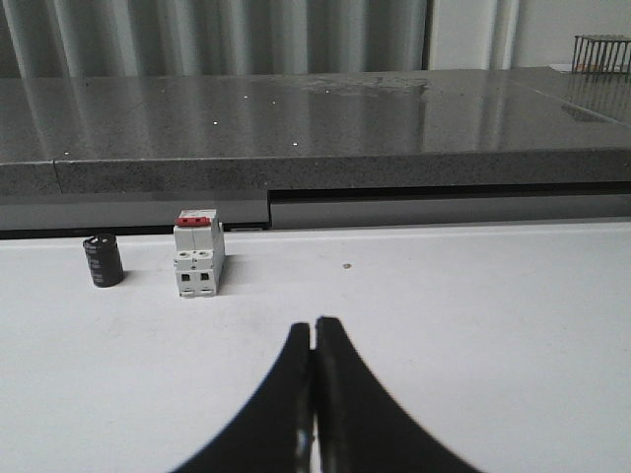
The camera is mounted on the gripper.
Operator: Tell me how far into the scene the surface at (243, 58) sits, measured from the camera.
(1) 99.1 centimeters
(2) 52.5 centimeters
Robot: (1)
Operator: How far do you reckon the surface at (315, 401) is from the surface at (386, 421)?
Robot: 2.3 centimeters
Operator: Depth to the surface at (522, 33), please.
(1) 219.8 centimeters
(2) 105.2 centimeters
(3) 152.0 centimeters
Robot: (2)
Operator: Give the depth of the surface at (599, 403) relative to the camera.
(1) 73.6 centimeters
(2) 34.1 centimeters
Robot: (2)
